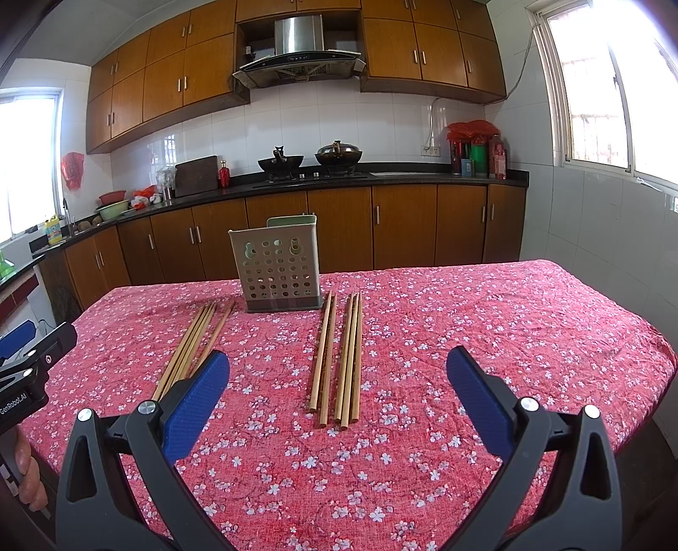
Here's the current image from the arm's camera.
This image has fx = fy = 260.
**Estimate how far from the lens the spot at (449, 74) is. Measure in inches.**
Approx. 51.8 inches

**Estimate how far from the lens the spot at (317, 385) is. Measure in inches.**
Approx. 10.3 inches

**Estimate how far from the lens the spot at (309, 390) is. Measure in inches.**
Approx. 10.4 inches

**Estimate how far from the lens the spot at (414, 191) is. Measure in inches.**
Approx. 57.8 inches

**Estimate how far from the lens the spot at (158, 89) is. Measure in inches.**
Approx. 48.8 inches

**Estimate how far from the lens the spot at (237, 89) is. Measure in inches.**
Approx. 55.0 inches

